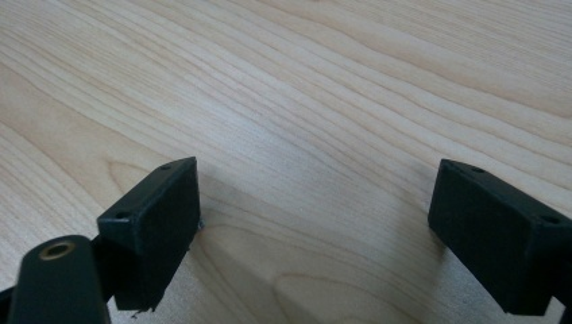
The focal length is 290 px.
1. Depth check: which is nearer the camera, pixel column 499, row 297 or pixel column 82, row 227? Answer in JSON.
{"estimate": "pixel column 499, row 297"}
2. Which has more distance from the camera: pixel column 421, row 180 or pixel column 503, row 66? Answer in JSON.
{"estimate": "pixel column 503, row 66"}
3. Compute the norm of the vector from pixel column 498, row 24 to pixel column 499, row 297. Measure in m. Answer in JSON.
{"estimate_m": 0.143}
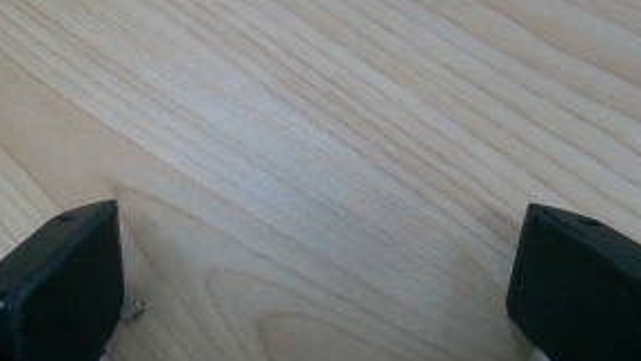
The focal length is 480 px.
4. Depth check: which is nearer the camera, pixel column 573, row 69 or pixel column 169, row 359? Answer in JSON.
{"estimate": "pixel column 169, row 359"}
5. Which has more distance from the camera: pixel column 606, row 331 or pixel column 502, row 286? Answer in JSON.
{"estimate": "pixel column 502, row 286"}
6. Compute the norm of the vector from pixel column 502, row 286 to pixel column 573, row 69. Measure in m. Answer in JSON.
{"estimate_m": 0.070}
